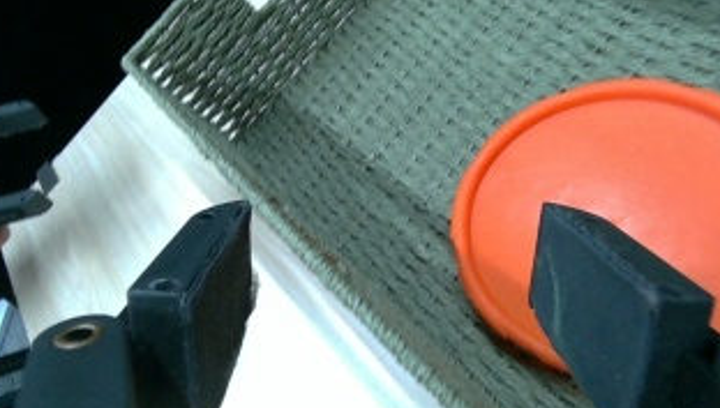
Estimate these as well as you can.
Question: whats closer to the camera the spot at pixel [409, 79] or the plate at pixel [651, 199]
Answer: The plate at pixel [651, 199]

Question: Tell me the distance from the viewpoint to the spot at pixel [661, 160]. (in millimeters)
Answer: About 243 millimeters

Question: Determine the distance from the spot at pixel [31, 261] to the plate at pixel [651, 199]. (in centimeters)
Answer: About 53 centimeters

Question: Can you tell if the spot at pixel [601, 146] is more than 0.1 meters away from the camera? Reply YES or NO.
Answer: YES

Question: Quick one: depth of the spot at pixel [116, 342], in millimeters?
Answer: About 65 millimeters

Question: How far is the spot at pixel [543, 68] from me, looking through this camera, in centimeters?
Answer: About 31 centimeters

